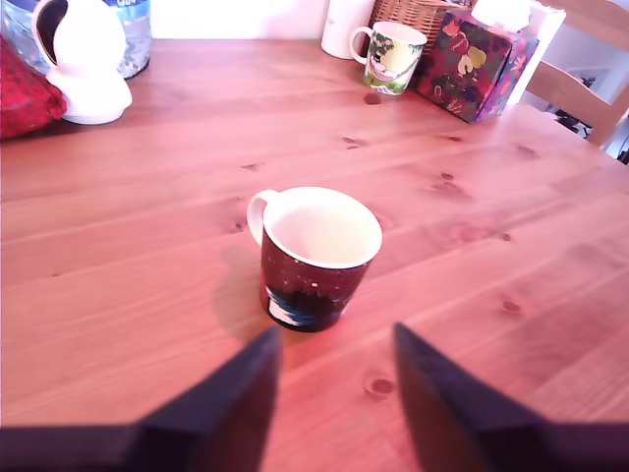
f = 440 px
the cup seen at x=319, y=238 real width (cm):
7.9
